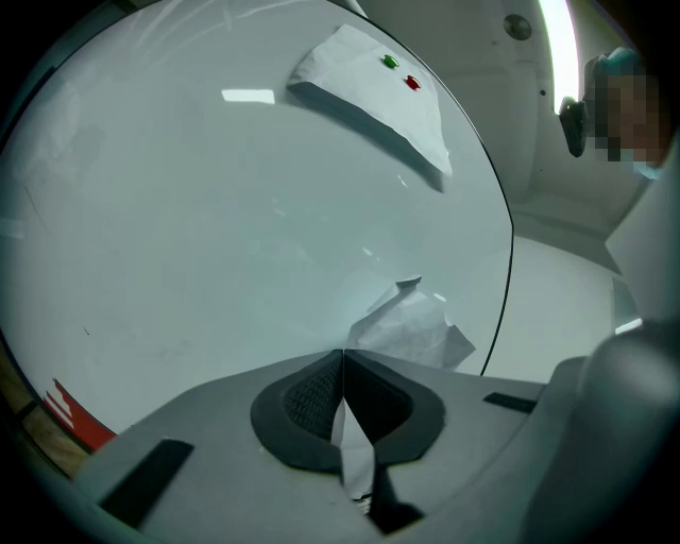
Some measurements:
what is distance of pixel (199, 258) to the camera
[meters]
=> 0.072
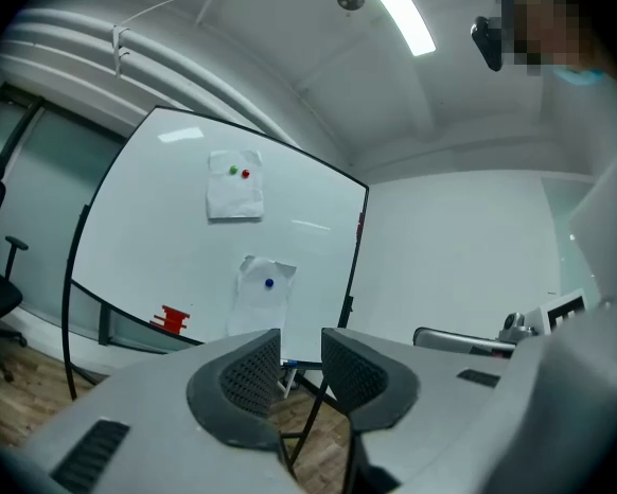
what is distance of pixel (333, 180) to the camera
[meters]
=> 0.742
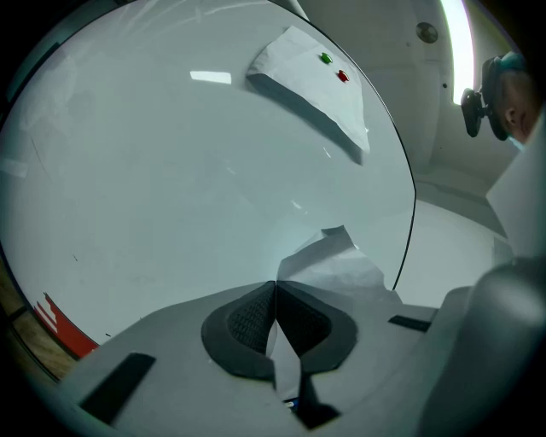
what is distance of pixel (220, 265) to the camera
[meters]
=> 0.094
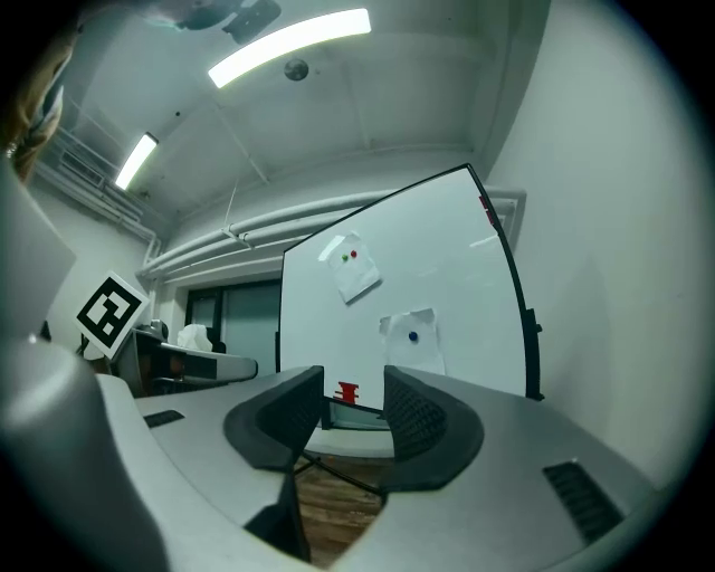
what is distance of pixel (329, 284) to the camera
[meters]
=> 0.831
